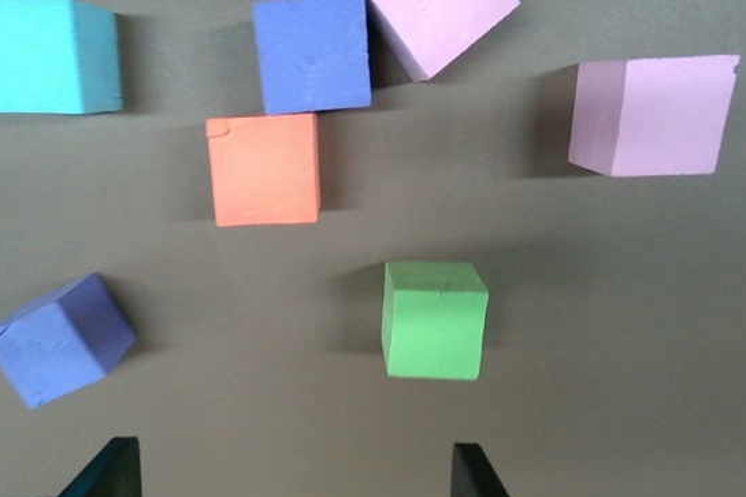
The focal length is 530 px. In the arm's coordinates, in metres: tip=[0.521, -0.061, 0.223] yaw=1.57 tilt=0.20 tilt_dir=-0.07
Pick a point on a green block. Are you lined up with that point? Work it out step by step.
Green block: at (433, 300)
Where the gripper would land: (319, 264)
Error right in the image ≈ 0.072 m
Error up in the image ≈ -0.007 m
Image right, in the arm's axes = (cos(yaw), sin(yaw)) = (cos(1.57), sin(1.57)) = (0.001, 1.000)
Image up, in the arm's axes = (-sin(yaw), cos(yaw)) = (-1.000, 0.001)
Move = error right × image right + error up × image up = 0.072 × (0.001, 1.000) + (-0.007) × (-1.000, 0.001) = (0.007, 0.072) m
Goal = tip + move = (0.521, -0.061) + (0.007, 0.072) = (0.528, 0.011) m
Distance to move = √(0.007² + 0.072²) = 0.072 m
Lined up (within 0.02 m)? 0.072 ≥ 0.02, so no
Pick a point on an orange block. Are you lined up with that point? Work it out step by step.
Orange block: at (263, 156)
Where the gripper would land: (319, 264)
Error right in the image ≈ -0.028 m
Error up in the image ≈ 0.082 m
Image right, in the arm's axes = (cos(yaw), sin(yaw)) = (cos(1.57), sin(1.57)) = (0.001, 1.000)
Image up, in the arm's axes = (-sin(yaw), cos(yaw)) = (-1.000, 0.001)
Move = error right × image right + error up × image up = -0.028 × (0.001, 1.000) + 0.082 × (-1.000, 0.001) = (-0.082, -0.028) m
Goal = tip + move = (0.521, -0.061) + (-0.082, -0.028) = (0.439, -0.089) m
Distance to move = √((-0.082)² + (-0.028)²) = 0.087 m
Lined up (within 0.02 m)? 0.087 ≥ 0.02, so no
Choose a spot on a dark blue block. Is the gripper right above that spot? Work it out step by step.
Dark blue block: at (312, 40)
Where the gripper would land: (319, 264)
Error right in the image ≈ 0.002 m
Error up in the image ≈ 0.143 m
Image right, in the arm's axes = (cos(yaw), sin(yaw)) = (cos(1.57), sin(1.57)) = (0.001, 1.000)
Image up, in the arm's axes = (-sin(yaw), cos(yaw)) = (-1.000, 0.001)
Move = error right × image right + error up × image up = 0.002 × (0.001, 1.000) + 0.143 × (-1.000, 0.001) = (-0.143, 0.002) m
Goal = tip + move = (0.521, -0.061) + (-0.143, 0.002) = (0.378, -0.059) m
Distance to move = √((-0.143)² + 0.002²) = 0.143 m
Lined up (within 0.02 m)? 0.143 ≥ 0.02, so no
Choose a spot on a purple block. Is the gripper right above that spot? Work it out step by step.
Purple block: at (66, 338)
Where the gripper would land: (319, 264)
Error right in the image ≈ -0.162 m
Error up in the image ≈ -0.031 m
Image right, in the arm's axes = (cos(yaw), sin(yaw)) = (cos(1.57), sin(1.57)) = (0.001, 1.000)
Image up, in the arm's axes = (-sin(yaw), cos(yaw)) = (-1.000, 0.001)
Move = error right × image right + error up × image up = -0.162 × (0.001, 1.000) + (-0.031) × (-1.000, 0.001) = (0.031, -0.162) m
Goal = tip + move = (0.521, -0.061) + (0.031, -0.162) = (0.552, -0.223) m
Distance to move = √(0.031² + (-0.162)²) = 0.165 m
Lined up (within 0.02 m)? 0.165 ≥ 0.02, so no
